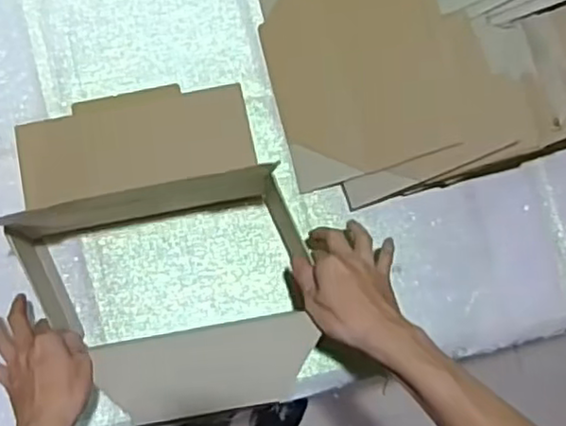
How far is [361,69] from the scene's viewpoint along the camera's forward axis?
762mm

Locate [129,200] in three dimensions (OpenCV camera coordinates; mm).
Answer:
(-169, -14, 700)

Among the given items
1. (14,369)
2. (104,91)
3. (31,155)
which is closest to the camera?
(14,369)

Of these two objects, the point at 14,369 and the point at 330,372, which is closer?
the point at 14,369

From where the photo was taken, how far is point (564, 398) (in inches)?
62.82

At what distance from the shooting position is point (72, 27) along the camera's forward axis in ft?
2.559

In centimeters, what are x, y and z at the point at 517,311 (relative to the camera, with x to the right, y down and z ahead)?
(25.9, 11.4, 78.2)

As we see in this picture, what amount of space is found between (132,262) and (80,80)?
23.0cm

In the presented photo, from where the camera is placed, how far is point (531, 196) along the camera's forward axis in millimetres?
803

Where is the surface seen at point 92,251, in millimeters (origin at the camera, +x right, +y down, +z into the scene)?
(-222, 44, 732)

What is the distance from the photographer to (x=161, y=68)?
783mm

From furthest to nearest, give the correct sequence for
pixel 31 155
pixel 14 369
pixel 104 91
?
pixel 104 91 → pixel 31 155 → pixel 14 369

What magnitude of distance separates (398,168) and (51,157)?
15.02 inches

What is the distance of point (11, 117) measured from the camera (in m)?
0.749

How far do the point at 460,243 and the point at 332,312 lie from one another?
26.1 cm

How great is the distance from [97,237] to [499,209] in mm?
464

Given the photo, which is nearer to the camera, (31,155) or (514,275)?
(31,155)

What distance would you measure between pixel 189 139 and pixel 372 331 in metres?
0.317

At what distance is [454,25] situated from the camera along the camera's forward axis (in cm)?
73.3

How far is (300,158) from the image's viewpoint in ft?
2.557

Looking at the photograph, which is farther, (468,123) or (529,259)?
(529,259)

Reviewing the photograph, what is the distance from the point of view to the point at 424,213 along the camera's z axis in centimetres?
78.9

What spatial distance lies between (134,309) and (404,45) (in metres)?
0.412
